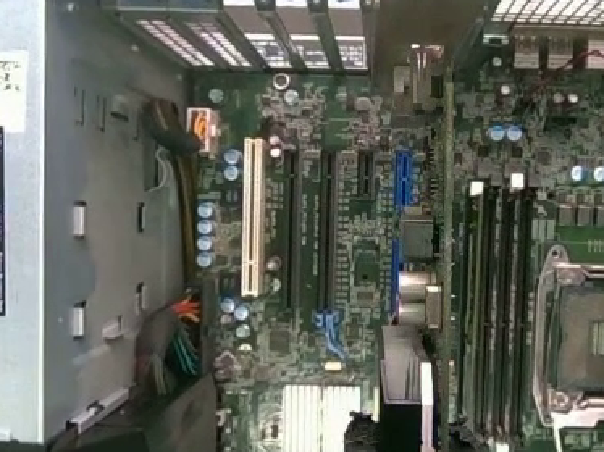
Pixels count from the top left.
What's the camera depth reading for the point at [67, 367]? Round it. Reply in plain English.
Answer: About 0.24 m.
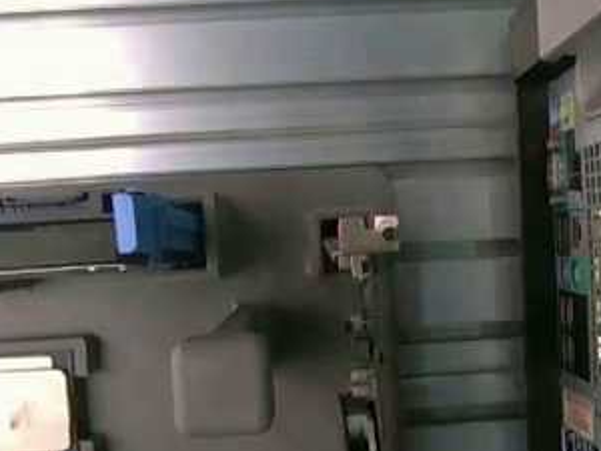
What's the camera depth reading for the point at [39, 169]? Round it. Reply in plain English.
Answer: About 0.38 m.
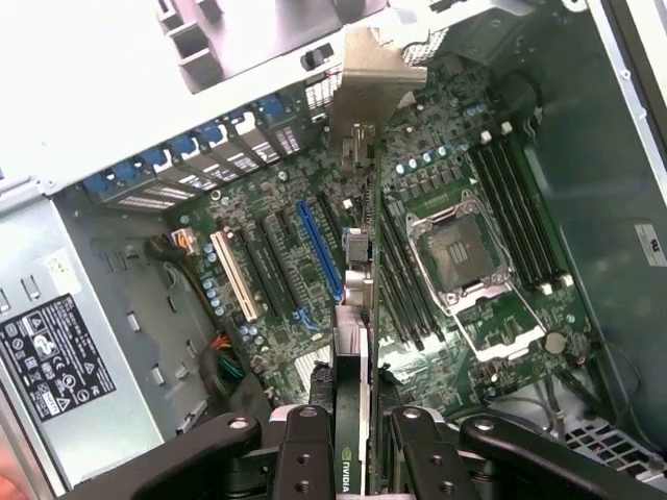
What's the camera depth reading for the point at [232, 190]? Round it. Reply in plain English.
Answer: About 0.38 m.
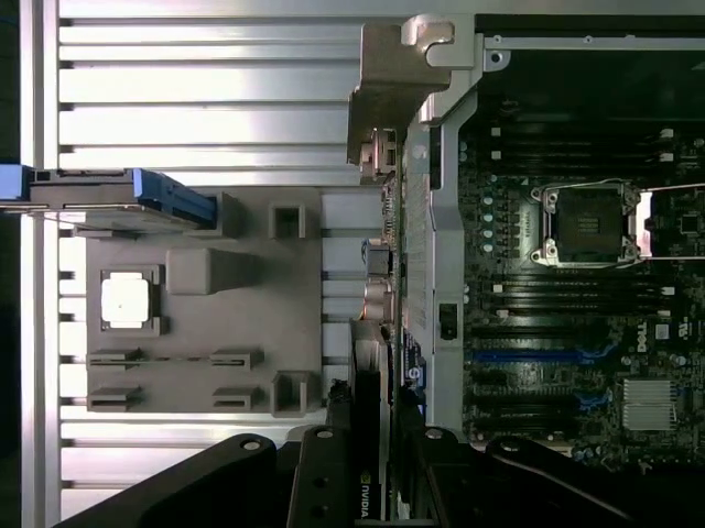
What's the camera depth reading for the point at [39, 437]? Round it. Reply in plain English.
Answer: About 0.41 m.
